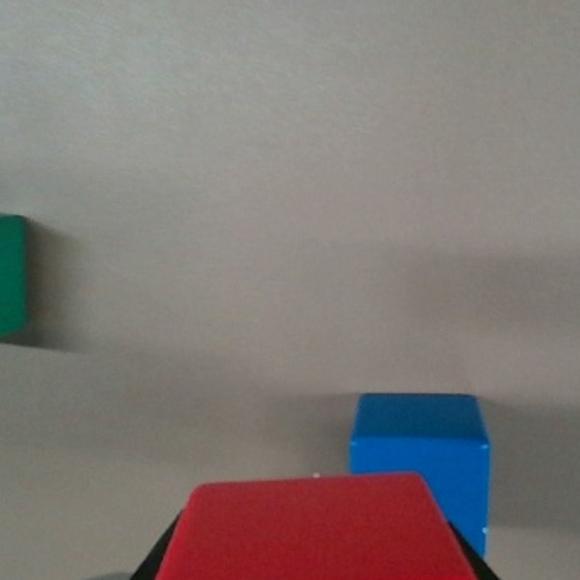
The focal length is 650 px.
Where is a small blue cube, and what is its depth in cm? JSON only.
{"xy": [426, 432], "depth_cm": 23.5}
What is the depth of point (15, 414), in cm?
29.4
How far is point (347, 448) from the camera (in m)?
0.284
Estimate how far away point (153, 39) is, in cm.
25.4
